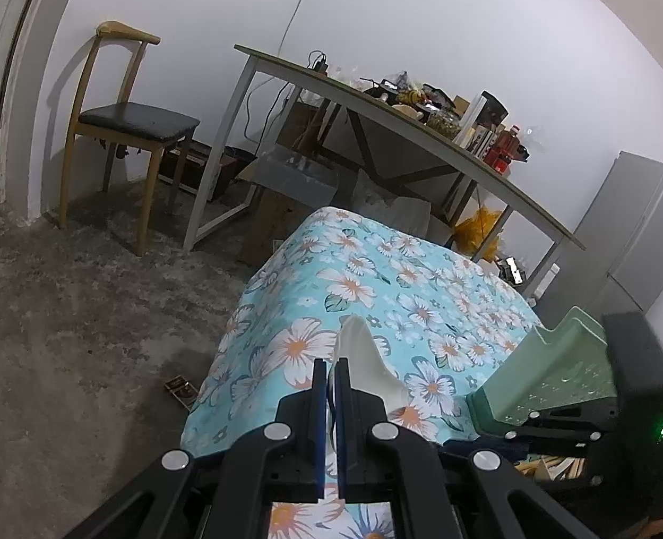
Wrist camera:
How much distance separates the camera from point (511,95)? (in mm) The camera is 1739 millimetres from point (511,95).
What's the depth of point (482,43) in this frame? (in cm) It's roughly 163.0 centimetres from the lens.
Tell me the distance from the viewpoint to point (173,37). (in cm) Close to 99.4 centimetres.
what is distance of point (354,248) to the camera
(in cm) 45.9 centimetres, roughly.
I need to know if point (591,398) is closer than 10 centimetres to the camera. no
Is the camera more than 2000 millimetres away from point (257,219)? no
